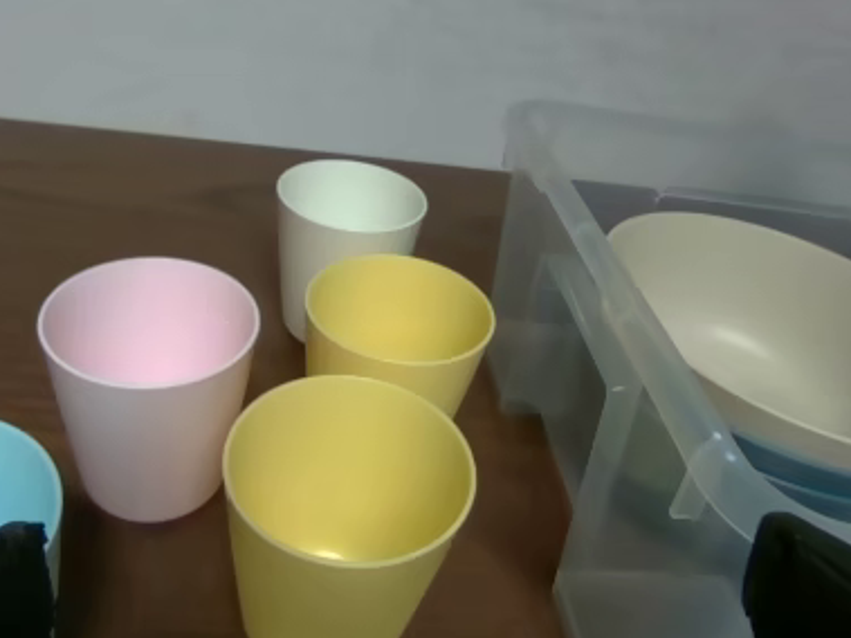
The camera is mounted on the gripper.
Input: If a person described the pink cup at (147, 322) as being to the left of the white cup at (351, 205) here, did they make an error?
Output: no
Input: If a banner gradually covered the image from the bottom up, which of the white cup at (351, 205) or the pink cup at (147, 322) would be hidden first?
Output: the pink cup
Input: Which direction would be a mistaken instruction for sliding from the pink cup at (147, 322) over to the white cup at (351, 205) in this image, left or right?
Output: left
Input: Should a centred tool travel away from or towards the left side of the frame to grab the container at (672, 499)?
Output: away from
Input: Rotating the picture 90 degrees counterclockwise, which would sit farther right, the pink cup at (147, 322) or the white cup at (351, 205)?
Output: the pink cup
